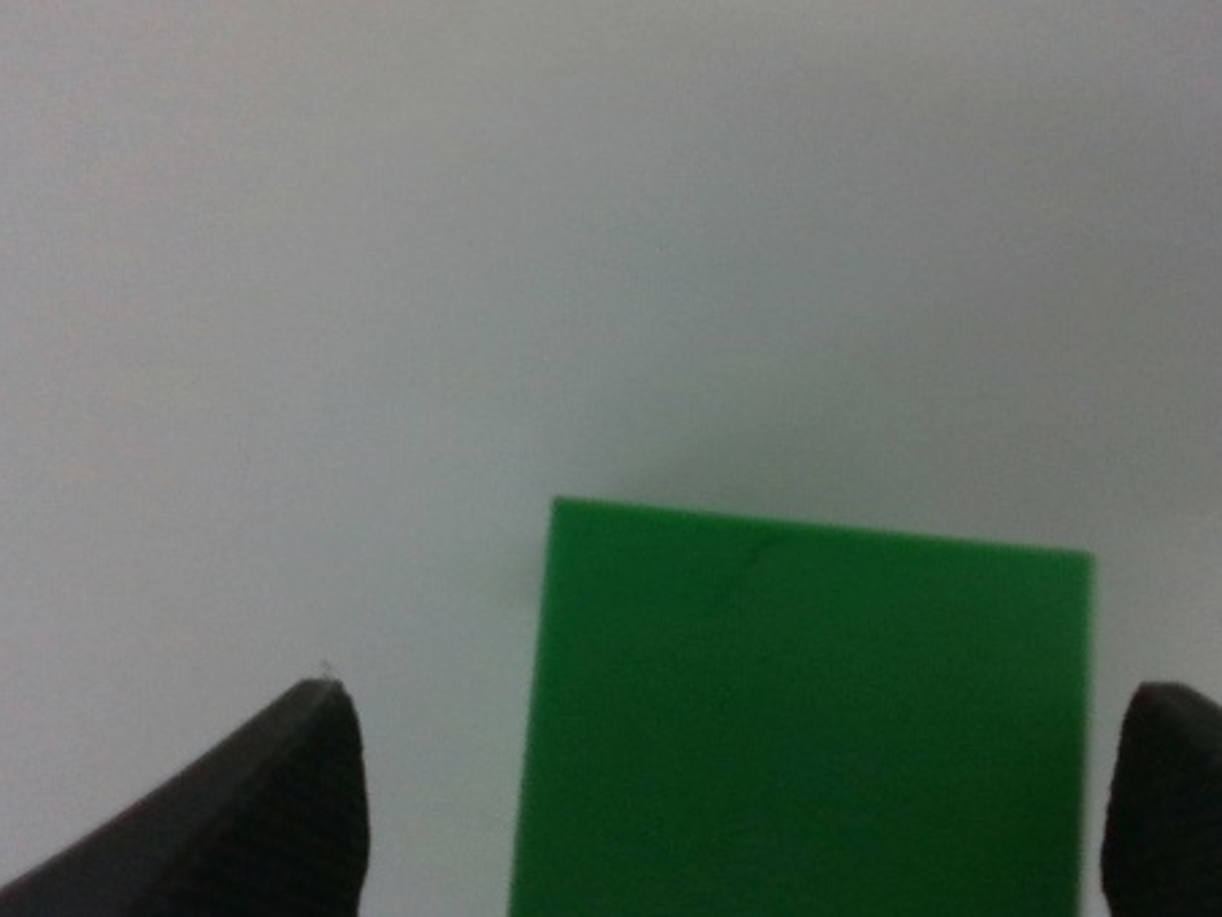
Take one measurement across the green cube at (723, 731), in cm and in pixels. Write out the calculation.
Real size ≈ 5.4 cm
Edge pixels: (531, 721), (1081, 751)
Size in the image = √((1081 - 531)² + (751 - 721)²) = 551 px
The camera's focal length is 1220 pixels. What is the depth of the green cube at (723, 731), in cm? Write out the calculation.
Distance = focal length · real size / size in the image = 1220 · 5.4 / 551 = 12.0 cm
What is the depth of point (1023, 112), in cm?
16.5
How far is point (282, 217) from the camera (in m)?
0.153
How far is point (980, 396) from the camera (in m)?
0.164
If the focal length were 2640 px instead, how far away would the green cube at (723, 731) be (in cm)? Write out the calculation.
Distance = focal length · real size / size in the image = 2640 · 5.4 / 551 = 25.9 cm
